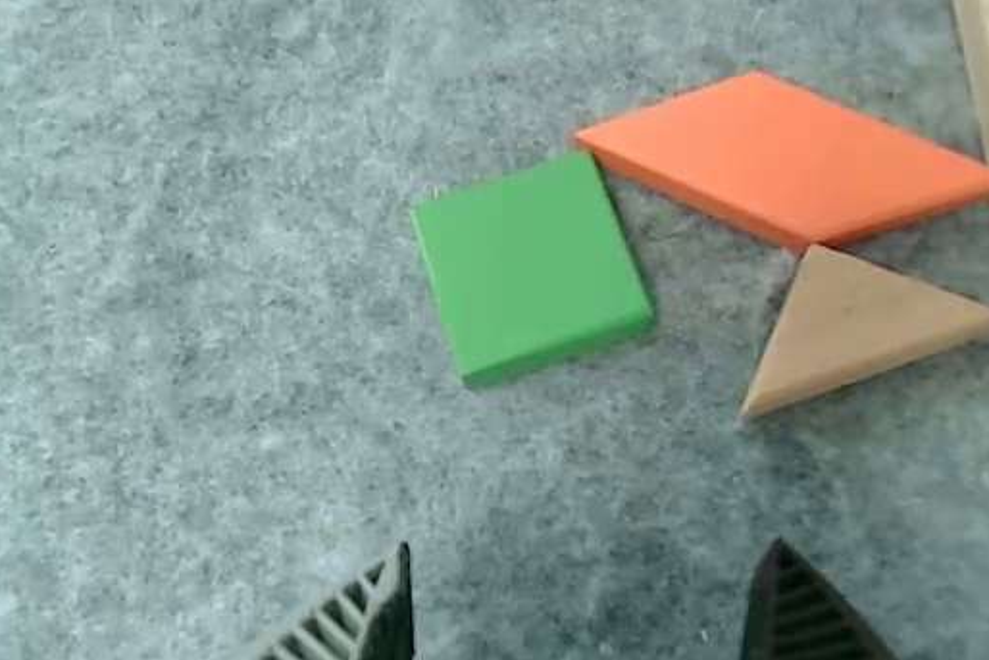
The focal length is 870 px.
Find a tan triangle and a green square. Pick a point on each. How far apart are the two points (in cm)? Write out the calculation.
Tan triangle: at (859, 333), depth ≈ 13.7 cm
Green square: at (532, 262), depth ≈ 14.3 cm
Offset across the image ≈ 5.2 cm
Depth offset = 14.3 − 13.7 = 0.6 cm
Total distance = √(offset across the image² + depth offset²) = √(5.2² + 0.6²) = 5.2 cm
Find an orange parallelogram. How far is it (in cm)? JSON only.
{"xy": [791, 158], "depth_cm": 14.7}
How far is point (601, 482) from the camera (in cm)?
14.0
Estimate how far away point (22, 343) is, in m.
0.154
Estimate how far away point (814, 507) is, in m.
0.137
